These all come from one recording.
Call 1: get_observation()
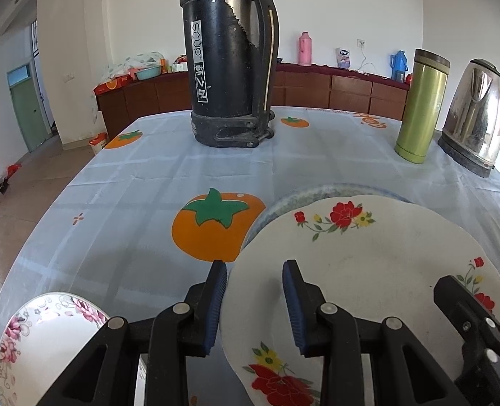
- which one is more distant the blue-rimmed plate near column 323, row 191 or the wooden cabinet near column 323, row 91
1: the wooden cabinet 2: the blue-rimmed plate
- 1: the wooden cabinet
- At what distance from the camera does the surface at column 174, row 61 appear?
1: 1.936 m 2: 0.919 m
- 1: 1.936 m
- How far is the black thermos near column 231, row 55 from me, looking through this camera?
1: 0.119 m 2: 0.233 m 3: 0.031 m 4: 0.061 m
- 2: 0.233 m
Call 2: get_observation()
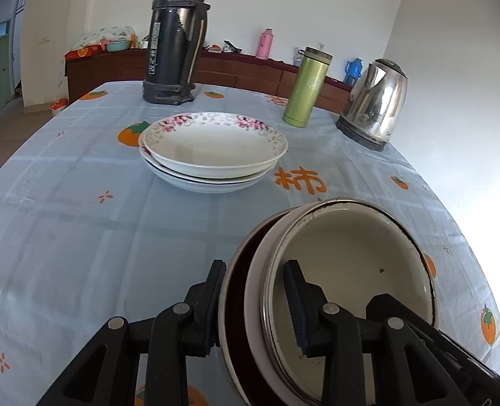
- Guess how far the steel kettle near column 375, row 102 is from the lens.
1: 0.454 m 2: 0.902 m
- 1: 0.454 m
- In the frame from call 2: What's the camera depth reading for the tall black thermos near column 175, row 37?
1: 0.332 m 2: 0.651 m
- 1: 0.332 m
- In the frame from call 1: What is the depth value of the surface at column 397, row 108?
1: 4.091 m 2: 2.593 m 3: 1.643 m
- 3: 1.643 m
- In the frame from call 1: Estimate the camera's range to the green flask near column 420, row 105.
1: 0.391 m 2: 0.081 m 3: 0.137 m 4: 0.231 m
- 4: 0.231 m
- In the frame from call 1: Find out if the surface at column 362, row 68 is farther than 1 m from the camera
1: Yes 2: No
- 1: Yes
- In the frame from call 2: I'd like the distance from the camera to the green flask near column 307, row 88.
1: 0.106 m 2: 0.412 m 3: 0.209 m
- 2: 0.412 m
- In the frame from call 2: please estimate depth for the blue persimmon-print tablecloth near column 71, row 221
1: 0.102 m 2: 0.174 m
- 2: 0.174 m
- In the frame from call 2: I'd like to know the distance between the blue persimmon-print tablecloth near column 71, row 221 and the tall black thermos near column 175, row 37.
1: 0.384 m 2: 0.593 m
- 1: 0.384 m
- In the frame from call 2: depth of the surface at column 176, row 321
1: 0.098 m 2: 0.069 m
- 2: 0.069 m
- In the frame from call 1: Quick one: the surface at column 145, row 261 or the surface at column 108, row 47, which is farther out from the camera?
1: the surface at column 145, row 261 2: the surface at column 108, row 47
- 2: the surface at column 108, row 47
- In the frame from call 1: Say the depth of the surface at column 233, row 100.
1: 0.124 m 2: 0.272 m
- 2: 0.272 m
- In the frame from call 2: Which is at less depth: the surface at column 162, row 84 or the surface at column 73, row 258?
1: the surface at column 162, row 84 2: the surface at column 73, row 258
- 2: the surface at column 73, row 258
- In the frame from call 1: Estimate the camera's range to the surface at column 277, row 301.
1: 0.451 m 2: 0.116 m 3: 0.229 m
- 2: 0.116 m
